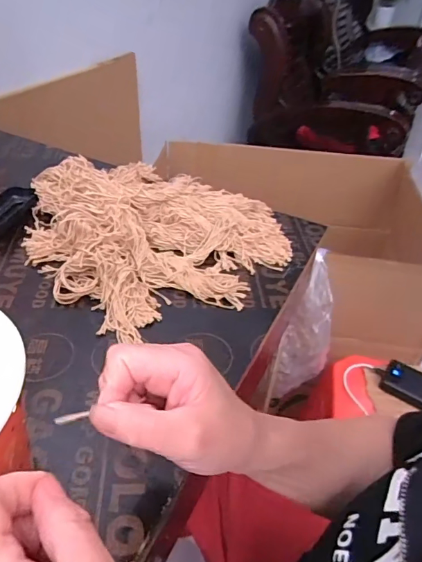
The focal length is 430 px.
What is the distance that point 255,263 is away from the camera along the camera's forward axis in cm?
57.2

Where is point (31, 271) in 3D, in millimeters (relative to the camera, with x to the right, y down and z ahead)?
(-229, -13, 535)

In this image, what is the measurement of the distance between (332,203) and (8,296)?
1.044 metres

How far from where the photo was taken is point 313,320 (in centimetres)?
83.7

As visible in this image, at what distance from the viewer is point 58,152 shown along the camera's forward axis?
2.609ft

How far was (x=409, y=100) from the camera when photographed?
2.513m

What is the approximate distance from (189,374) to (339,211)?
3.850 ft

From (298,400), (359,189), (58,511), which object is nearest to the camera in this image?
(58,511)

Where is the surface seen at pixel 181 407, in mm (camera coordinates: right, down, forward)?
(-18, 73, 251)

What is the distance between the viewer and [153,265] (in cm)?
53.6

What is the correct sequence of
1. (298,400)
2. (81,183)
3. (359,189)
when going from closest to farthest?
(81,183) → (298,400) → (359,189)

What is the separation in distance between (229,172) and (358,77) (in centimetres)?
152.5

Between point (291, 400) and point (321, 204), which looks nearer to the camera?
point (291, 400)

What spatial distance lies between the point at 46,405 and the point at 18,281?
19.0cm

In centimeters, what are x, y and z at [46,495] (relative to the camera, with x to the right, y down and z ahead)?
(-7.7, 10.0, 20.0)

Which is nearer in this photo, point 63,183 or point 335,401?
point 63,183

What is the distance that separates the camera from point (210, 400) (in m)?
0.254

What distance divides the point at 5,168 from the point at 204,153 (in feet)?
1.917

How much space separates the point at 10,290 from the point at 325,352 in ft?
1.955

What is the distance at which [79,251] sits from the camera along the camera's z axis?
0.518m

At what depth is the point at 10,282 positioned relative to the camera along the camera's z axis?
1.700ft

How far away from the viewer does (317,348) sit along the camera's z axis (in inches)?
33.89

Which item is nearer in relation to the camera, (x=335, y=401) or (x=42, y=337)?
(x=42, y=337)
